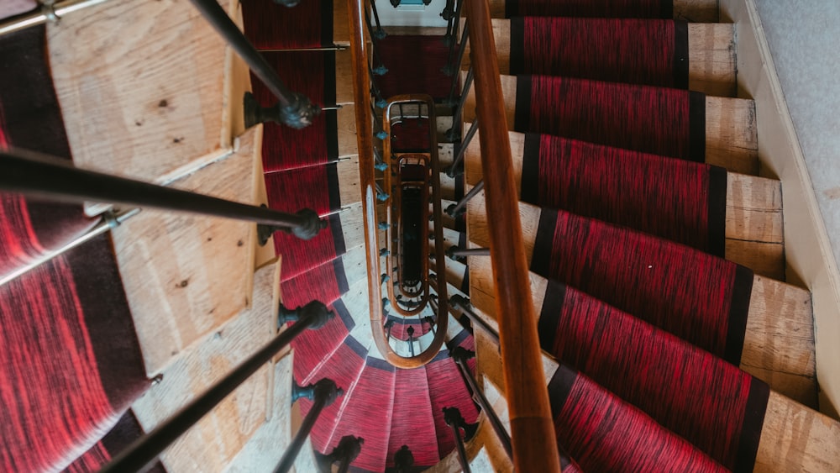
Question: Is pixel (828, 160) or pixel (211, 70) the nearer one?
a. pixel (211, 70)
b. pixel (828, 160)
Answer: a.

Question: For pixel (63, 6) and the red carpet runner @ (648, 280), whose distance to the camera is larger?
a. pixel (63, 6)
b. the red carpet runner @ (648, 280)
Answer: b.

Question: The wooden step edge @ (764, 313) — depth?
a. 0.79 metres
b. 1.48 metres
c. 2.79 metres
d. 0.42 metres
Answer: b.

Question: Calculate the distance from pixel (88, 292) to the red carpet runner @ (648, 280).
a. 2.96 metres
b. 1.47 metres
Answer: b.

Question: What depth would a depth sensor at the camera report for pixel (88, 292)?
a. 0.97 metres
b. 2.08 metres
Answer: a.

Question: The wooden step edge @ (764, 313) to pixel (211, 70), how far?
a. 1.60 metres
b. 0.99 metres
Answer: a.

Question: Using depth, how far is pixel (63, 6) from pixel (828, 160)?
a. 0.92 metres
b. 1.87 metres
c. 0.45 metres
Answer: b.

